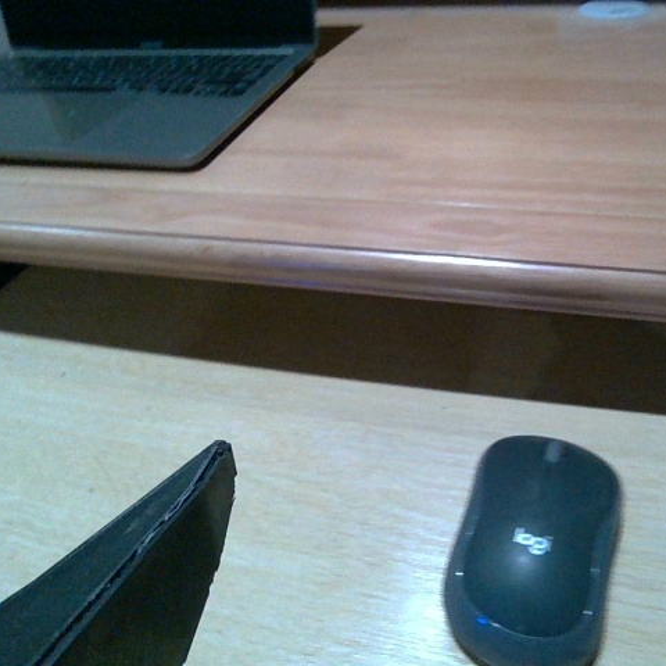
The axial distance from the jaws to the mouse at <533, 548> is 5.7 centimeters.
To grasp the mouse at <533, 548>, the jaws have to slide right.
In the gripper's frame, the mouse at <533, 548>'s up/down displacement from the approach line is 9.3 centimeters down.
